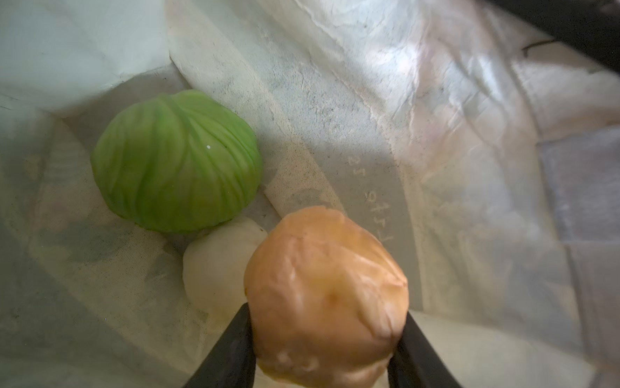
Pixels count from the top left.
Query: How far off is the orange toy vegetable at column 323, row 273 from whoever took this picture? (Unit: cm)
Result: 6.7
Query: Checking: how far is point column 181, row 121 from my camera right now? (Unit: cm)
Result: 13.4
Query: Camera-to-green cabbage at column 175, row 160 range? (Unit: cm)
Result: 13.1
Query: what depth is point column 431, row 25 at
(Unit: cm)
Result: 8.5
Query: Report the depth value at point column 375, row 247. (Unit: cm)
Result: 7.4
